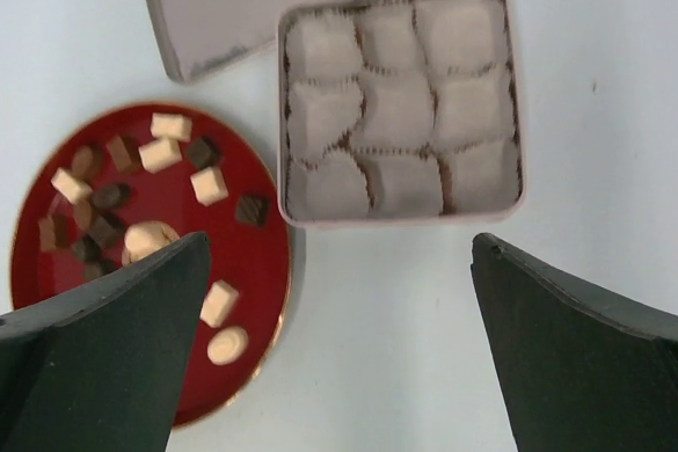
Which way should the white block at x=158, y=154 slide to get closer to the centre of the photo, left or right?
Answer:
right
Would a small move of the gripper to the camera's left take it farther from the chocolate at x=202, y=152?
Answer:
no
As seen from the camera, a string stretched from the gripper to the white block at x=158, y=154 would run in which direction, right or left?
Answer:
left
